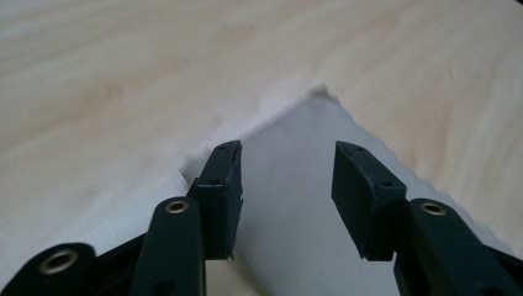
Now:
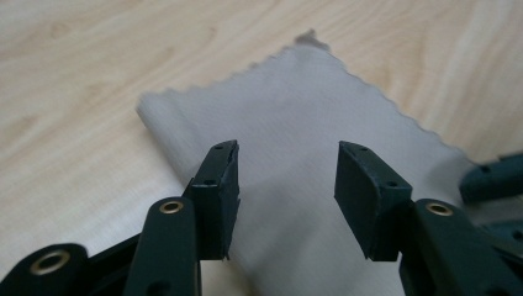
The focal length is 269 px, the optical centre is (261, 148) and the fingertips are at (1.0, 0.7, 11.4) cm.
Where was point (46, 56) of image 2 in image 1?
[103, 119]
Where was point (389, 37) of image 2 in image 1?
[416, 116]
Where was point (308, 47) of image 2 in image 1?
[322, 101]
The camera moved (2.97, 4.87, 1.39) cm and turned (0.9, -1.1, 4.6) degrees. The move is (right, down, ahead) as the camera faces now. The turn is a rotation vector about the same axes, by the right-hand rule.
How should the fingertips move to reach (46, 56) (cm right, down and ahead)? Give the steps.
In image 1: (103, 119)
Lens distortion: small
Without the rotation = (103, 119) rotated by (-0.9, 1.1, -4.6) degrees = (108, 136)
Parallax in y = 136 − 56 = 80 px
Pixels from centre = 136 − 148 = -12 px
Depth = (focal length × move down − pixels from centre × move ahead) ÷ parallax = (269 × 4.87 − (-12) × 1.39) ÷ 80 = (1310.03 − (-16.68)) ÷ 80 = 1326.71 ÷ 80 = 16.6 cm
Right of the camera ≈ -13.5 cm
Down from the camera ≈ -5.8 cm
Offset = (right, down, depth) − fingertips = (-13.5, -5.8, 16.6) − (1.0, 0.7, 11.4) = (-14.5, -6.5, 5.2) cm
Is that point where the fingertips would close? no
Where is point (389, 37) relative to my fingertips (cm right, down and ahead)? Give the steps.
In image 1: (416, 116)
Lens distortion: small
Without the rotation = (416, 116) rotated by (-0.9, 1.1, -4.6) degrees = (420, 107)
Parallax in y = 107 − 37 = 70 px
Pixels from centre = 107 − 148 = -41 px
Depth = (focal length × move down − pixels from centre × move ahead) ÷ parallax = (269 × 4.87 − (-41) × 1.39) ÷ 70 = (1310.03 − (-56.99)) ÷ 70 = 1367.02 ÷ 70 = 19.5 cm
Right of the camera = (x − centre x) × depth ÷ focal length = (389 − 261) × 19.5 ÷ 269 = 9.3 cm
Down from the camera = (y − centre y) × depth ÷ focal length = (37 − 148) × 19.5 ÷ 269 = -8.0 cm
Offset = (right, down, depth) − fingertips = (9.3, -8.0, 19.5) − (1.0, 0.7, 11.4) = (8.3, -8.7, 8.1) cm
Is that point where the fingertips would close? no
